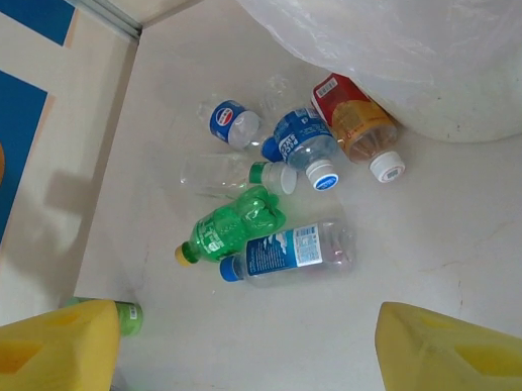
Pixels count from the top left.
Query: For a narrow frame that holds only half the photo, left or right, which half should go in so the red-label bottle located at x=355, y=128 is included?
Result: right
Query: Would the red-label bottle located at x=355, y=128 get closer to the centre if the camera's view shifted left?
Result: no
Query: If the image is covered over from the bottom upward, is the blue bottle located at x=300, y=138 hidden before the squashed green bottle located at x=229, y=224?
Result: no
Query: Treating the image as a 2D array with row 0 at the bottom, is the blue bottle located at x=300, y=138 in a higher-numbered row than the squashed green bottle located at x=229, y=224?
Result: yes
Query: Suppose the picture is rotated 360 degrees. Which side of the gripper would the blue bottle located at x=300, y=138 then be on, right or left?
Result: right
